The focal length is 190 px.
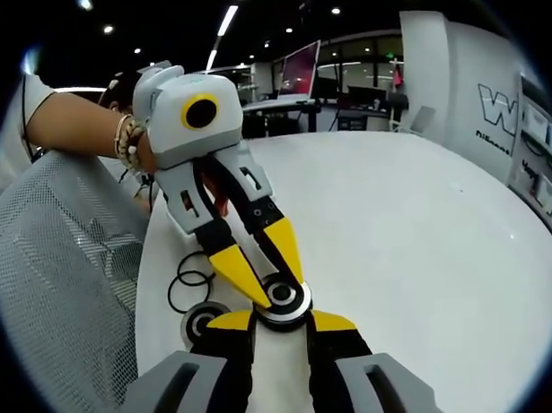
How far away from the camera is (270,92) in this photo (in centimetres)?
479.9

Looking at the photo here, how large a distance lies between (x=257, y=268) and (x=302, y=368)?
97 millimetres

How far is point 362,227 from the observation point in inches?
7.99

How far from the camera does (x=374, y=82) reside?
2.521 metres

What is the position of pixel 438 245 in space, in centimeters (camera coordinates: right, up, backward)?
(19.7, -4.3, -16.5)

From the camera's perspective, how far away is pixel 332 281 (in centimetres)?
14.8

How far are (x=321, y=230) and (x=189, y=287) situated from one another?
0.483ft

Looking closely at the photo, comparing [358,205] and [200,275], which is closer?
[200,275]

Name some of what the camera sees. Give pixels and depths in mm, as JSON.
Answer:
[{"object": "monitor", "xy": [298, 70], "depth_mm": 600}]

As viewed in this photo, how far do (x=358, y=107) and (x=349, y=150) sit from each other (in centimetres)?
202.4

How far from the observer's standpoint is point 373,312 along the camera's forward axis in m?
0.118

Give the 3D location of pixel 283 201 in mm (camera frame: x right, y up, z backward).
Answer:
(10, 7, -256)

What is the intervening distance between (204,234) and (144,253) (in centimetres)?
13.4

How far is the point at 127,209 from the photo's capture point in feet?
0.727

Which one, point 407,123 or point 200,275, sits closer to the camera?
point 200,275

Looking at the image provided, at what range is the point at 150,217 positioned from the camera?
246 millimetres

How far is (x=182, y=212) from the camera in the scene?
119 millimetres

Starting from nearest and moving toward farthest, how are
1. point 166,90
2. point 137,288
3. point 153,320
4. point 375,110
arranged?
point 166,90 → point 153,320 → point 137,288 → point 375,110
